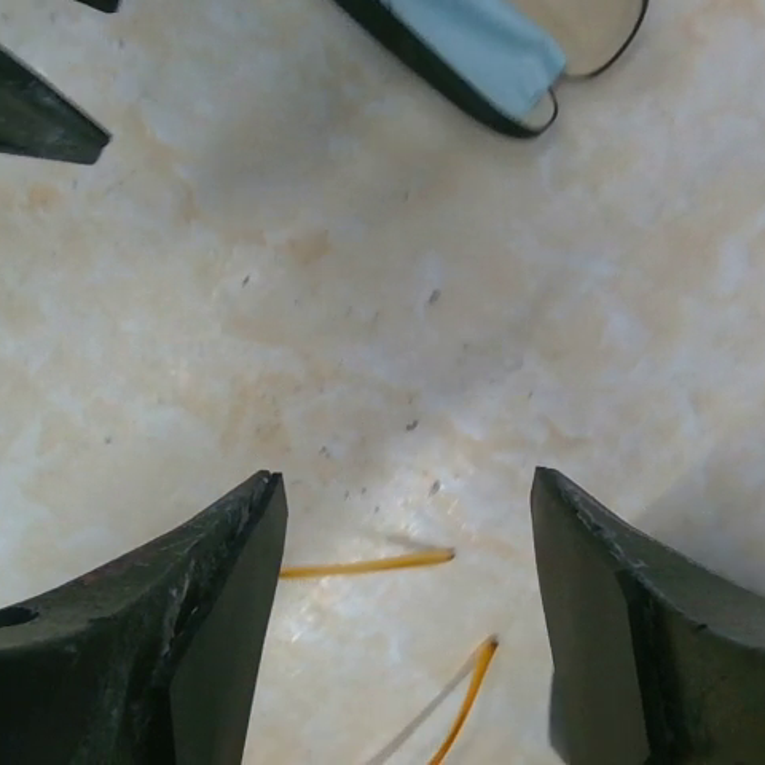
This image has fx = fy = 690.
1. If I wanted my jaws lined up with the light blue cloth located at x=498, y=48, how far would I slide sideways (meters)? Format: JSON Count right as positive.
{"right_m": 0.034}
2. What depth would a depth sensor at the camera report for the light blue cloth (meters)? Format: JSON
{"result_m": 0.277}
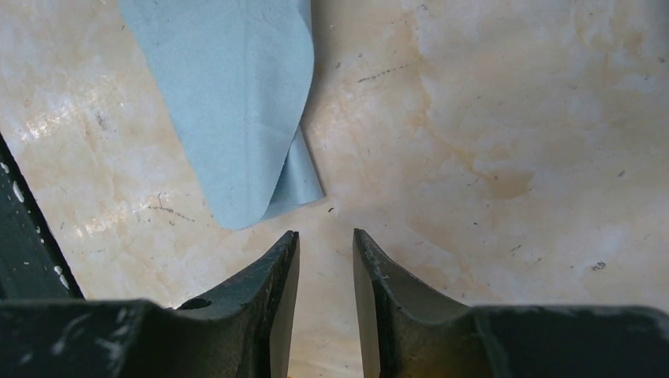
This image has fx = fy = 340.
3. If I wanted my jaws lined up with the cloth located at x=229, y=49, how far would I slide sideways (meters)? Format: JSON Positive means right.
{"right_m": -0.051}
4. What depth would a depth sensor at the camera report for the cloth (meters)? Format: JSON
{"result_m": 0.177}
